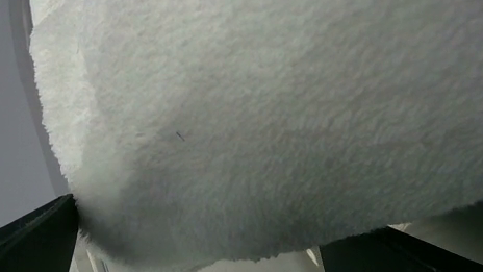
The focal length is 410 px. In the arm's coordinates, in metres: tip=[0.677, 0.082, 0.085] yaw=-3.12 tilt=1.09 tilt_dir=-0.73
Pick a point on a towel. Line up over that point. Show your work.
Towel: at (273, 76)
Going straight down, the gripper lands at: (196, 204)
Error right in the picture ≈ 0.070 m
Error up in the picture ≈ 0.048 m
Picture right, in the arm's axes = (cos(yaw), sin(yaw)) = (cos(-3.12), sin(-3.12)) = (-1.000, -0.022)
Picture up, in the arm's axes = (-sin(yaw), cos(yaw)) = (0.022, -1.000)
Move = error right × picture right + error up × picture up = 0.070 × (-1.000, -0.022) + 0.048 × (0.022, -1.000) = (-0.069, -0.050) m
Goal = tip + move = (0.677, 0.082) + (-0.069, -0.050) = (0.608, 0.032) m
Length of the move = √((-0.069)² + (-0.050)²) = 0.085 m
Lined up to begin with (within 0.02 m)? 0.085 ≥ 0.02, so no
